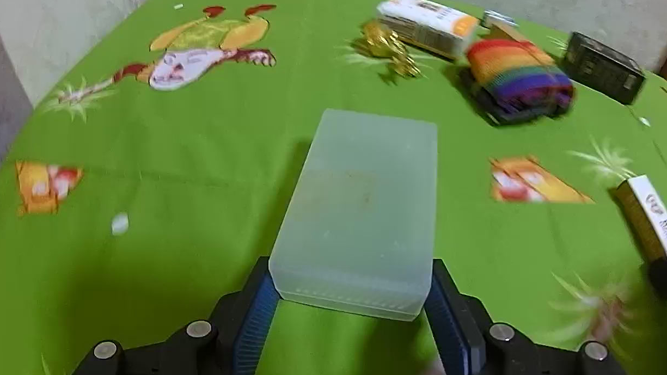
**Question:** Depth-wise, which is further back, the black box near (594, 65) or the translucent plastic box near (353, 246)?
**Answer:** The black box.

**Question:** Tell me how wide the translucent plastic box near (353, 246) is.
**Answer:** 4.9cm.

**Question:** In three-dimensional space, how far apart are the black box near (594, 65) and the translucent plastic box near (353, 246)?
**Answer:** 30.9cm.

